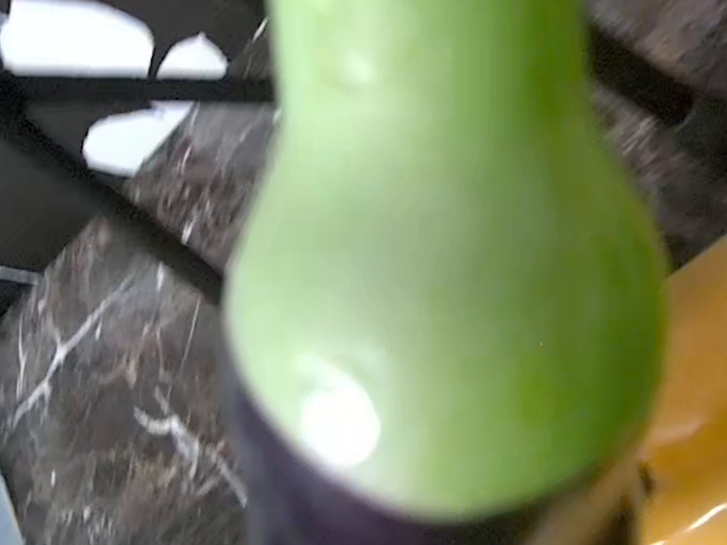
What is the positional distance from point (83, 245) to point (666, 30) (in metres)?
0.445

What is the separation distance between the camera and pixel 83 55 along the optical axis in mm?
464

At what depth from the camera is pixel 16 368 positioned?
587 millimetres

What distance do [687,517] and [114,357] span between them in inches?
14.53

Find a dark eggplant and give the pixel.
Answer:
[435, 135]

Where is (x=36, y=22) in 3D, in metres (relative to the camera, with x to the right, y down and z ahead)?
(-0.192, -0.137, 0.443)

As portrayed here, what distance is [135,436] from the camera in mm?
417

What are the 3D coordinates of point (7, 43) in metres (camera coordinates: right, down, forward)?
(-0.213, -0.128, 0.452)

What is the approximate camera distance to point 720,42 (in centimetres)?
21.5

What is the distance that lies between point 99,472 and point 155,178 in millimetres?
177

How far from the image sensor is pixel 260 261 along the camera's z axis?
0.211 feet

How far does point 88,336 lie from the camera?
19.70 inches

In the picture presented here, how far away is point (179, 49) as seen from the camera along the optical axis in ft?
1.531

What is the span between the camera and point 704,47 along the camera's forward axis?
0.218 metres

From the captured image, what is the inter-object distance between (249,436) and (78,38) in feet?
1.469
